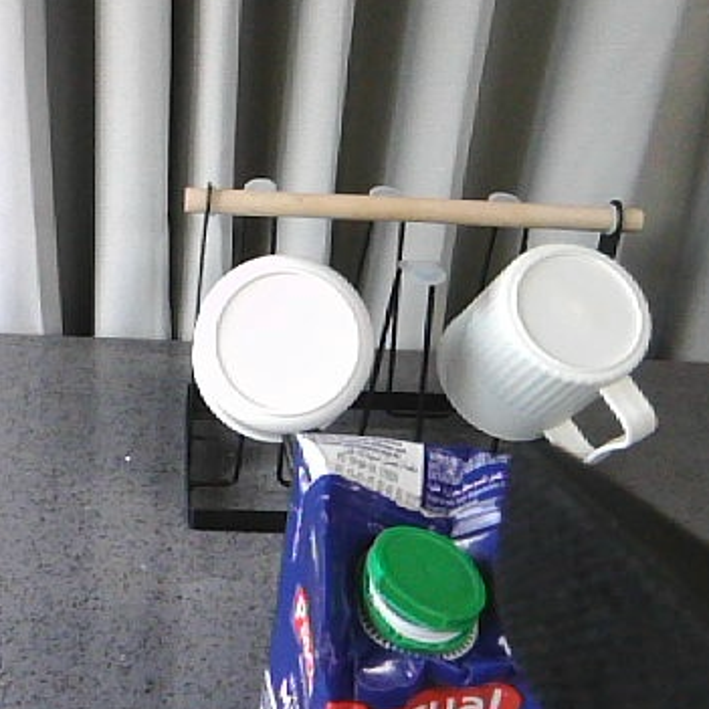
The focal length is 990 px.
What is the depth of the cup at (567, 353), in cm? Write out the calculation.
True span ≈ 10.7 cm
Opposite edges: (440, 361), (645, 349)
Span in pixels = sqrt((645 - 440)^2 + (361 - 349)^2) = 205 px
Depth = focal length * true span / span in pixels = 990 * 10.7 / 205 = 51.7 cm
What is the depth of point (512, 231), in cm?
61.2
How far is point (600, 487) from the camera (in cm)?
9.4
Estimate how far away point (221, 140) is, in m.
0.64
